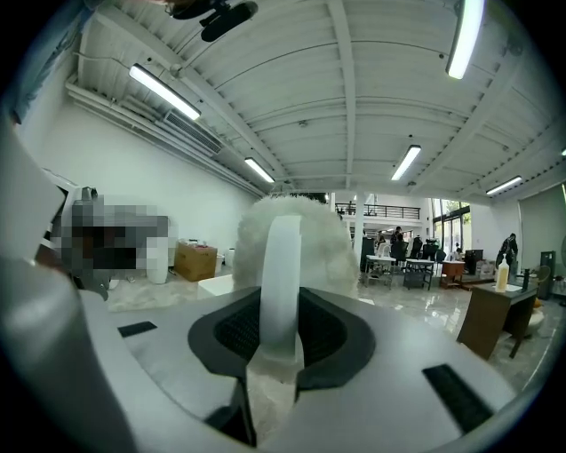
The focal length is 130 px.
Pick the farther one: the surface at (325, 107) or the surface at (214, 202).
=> surface at (214, 202)
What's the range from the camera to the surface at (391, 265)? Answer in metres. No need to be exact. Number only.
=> 3.2
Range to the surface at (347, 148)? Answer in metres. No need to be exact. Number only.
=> 2.1
